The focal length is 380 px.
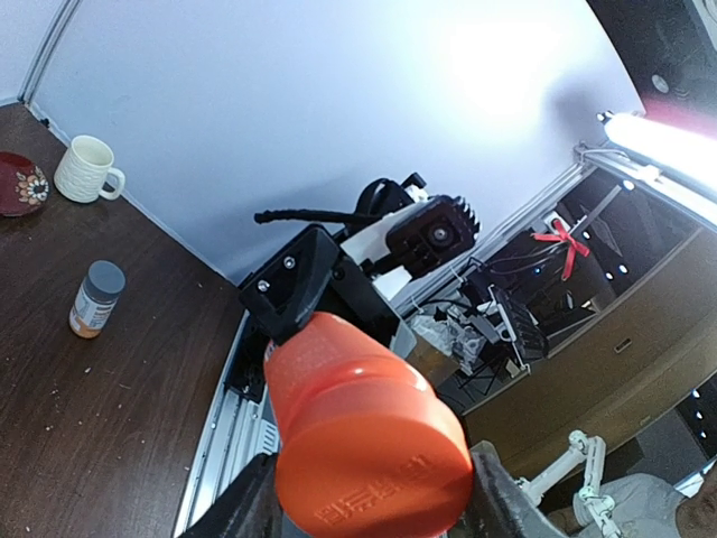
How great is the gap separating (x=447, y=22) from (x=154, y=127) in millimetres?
602

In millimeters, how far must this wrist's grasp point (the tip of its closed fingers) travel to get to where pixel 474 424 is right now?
3249

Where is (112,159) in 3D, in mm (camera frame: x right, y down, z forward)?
(-463, -217, 551)

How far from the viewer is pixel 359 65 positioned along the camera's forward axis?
0.607 meters

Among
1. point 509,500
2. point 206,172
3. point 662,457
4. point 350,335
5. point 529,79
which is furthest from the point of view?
point 662,457

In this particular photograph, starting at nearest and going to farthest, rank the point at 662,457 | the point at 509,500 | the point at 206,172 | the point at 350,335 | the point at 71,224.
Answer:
the point at 509,500
the point at 350,335
the point at 71,224
the point at 206,172
the point at 662,457

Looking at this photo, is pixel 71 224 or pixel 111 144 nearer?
pixel 71 224

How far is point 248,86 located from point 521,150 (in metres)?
0.548

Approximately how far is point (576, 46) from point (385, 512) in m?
0.828

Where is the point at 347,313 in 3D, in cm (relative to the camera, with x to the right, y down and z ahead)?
(-1.3, 2.1, 23.8)

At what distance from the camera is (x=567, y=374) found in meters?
2.603

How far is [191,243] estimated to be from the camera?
769mm

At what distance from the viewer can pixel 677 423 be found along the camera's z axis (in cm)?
223.6

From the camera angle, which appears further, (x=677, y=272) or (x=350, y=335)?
(x=677, y=272)

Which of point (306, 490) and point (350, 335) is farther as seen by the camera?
point (350, 335)

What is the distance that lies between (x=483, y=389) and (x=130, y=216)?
401.1 cm

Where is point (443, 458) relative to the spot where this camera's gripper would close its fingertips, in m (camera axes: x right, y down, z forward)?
(0.016, -0.012, -0.015)

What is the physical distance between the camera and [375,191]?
1.006ft

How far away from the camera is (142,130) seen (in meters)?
0.637

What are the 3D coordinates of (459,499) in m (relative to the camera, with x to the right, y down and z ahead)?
(0.022, 0.053, 0.079)

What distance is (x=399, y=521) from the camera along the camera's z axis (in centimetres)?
7.9

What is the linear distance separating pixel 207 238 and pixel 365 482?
2.568 feet

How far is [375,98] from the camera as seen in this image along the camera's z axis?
63.9 centimetres

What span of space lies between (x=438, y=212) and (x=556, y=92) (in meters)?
0.634

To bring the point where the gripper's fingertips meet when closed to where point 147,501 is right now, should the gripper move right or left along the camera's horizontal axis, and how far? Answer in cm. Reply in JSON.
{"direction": "left", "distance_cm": 26.4}

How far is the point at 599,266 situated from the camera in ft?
14.198

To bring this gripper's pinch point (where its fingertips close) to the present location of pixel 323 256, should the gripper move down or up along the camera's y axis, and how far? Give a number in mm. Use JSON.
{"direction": "up", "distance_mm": 66}
